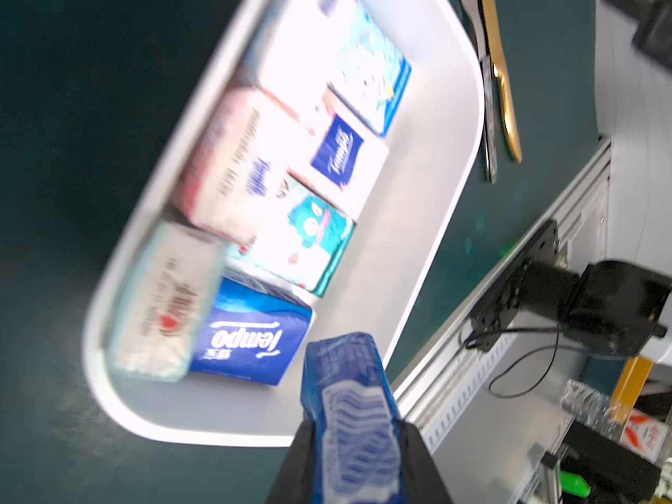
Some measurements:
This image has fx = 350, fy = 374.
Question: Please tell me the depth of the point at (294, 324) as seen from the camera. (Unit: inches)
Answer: 8.4in

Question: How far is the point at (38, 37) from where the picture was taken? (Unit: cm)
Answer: 14.8cm

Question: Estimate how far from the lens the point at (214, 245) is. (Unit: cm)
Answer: 13.3cm

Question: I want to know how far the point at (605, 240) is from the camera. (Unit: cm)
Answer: 62.6cm

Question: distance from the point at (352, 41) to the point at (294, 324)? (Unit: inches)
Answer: 6.1in

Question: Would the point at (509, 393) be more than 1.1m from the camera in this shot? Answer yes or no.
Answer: no

